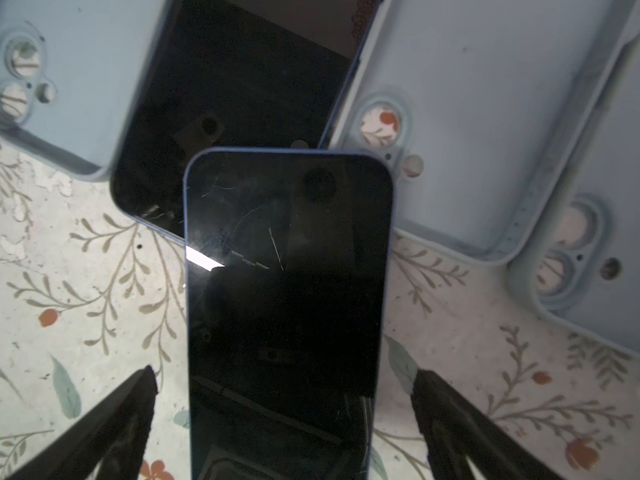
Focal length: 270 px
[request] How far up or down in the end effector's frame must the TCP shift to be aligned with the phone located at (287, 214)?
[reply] You'd move 0.054 m up.
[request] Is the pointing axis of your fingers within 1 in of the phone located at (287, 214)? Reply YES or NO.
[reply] NO.
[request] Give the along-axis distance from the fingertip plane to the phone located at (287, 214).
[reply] Around 0.020 m to go.
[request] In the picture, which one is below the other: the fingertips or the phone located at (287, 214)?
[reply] In the picture, the fingertips are below the phone located at (287, 214).
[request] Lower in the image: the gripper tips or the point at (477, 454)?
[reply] The point at (477, 454) is lower in the image.
